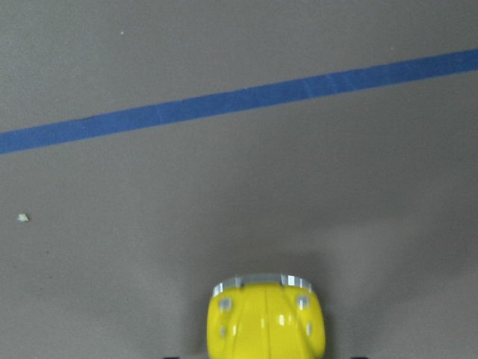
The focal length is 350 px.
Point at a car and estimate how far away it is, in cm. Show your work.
Pixel: (267, 318)
Opposite edges: (207, 316), (323, 316)
Span in the image = 323 − 207 = 116 px
Actual span ≈ 4.8 cm
Distance from the camera = focal length × actual span / span in the image = 350 × 4.8 / 116 = 14.5 cm
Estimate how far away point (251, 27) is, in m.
0.171
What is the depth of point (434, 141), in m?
0.167
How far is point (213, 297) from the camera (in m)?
0.148
